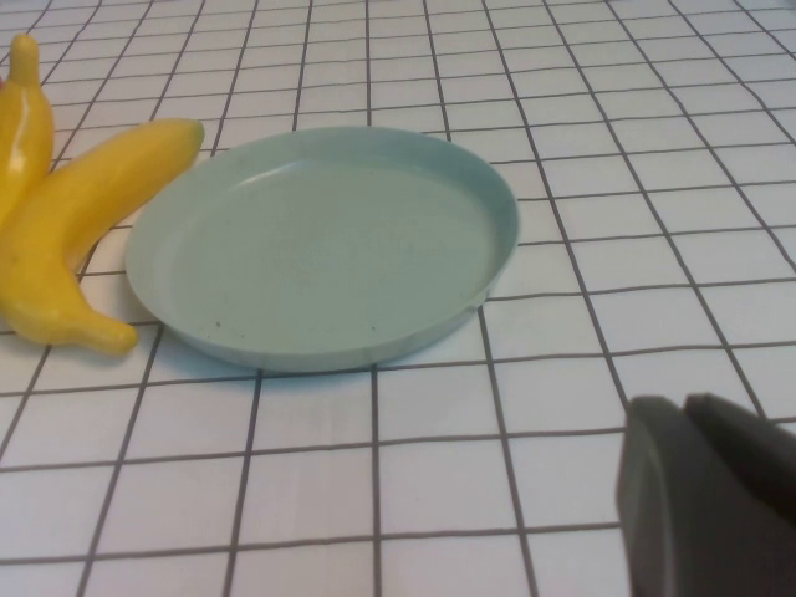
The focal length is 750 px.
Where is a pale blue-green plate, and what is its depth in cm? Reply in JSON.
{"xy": [325, 249], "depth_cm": 37.0}
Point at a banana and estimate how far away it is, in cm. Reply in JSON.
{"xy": [54, 229], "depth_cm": 33.8}
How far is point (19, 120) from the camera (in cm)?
36.0
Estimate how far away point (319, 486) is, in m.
0.27
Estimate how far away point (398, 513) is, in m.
0.26
